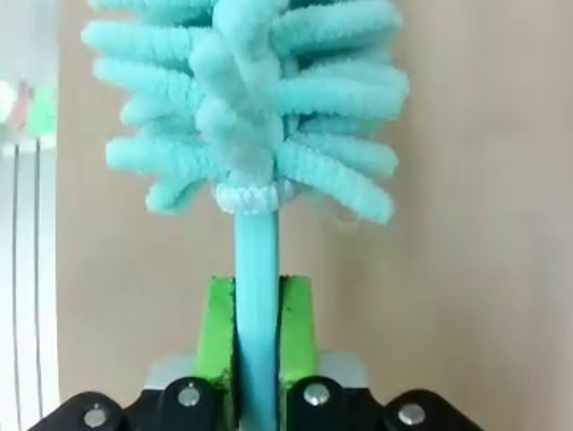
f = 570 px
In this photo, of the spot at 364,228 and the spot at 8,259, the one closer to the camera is the spot at 364,228.
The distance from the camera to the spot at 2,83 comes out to 50.7 cm.
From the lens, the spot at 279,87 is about 10.5 cm away.
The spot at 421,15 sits 30.3 cm from the camera.
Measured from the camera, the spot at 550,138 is 27.7 cm away.
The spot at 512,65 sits 28.6 cm from the camera.
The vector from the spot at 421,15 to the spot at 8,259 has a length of 45.1 cm.
